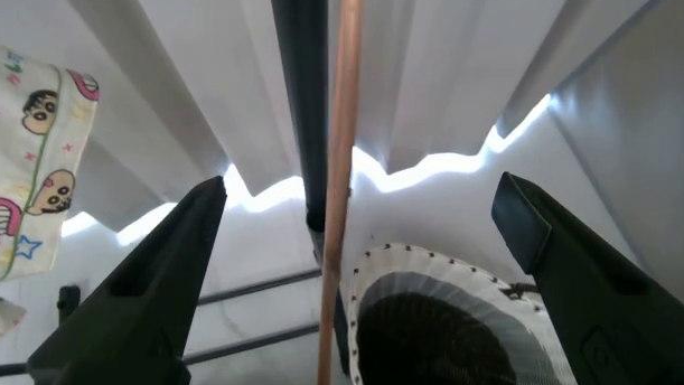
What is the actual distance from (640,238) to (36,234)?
1365mm

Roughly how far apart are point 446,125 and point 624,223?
608 mm

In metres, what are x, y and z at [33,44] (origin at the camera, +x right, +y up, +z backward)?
(-0.489, 0.235, -0.556)

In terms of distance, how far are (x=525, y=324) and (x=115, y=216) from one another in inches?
41.54

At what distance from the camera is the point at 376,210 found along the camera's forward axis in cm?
108.8

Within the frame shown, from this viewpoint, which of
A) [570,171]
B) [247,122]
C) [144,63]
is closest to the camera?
[144,63]

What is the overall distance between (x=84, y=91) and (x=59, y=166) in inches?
3.35

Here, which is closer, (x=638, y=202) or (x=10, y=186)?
(x=10, y=186)

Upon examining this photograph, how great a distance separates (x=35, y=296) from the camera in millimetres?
984

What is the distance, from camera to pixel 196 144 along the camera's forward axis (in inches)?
34.65

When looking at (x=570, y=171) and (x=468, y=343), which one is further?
(x=570, y=171)

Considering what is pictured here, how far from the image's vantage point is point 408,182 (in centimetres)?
112.2

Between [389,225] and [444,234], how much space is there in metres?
0.168

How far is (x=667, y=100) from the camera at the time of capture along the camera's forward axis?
2.981 ft

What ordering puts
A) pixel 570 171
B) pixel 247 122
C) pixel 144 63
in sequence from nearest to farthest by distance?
pixel 144 63, pixel 247 122, pixel 570 171

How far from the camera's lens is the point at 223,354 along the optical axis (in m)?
0.947

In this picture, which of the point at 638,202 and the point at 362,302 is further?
the point at 638,202

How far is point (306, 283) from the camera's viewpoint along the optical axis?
3.338 feet

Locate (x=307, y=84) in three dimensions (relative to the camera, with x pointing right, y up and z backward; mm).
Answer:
(-21, 64, -215)

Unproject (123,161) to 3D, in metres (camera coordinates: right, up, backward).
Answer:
(-0.516, 0.073, -0.841)

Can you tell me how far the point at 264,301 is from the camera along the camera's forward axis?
997mm

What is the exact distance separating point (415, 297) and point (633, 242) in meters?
0.714

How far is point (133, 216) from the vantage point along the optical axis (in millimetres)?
1045
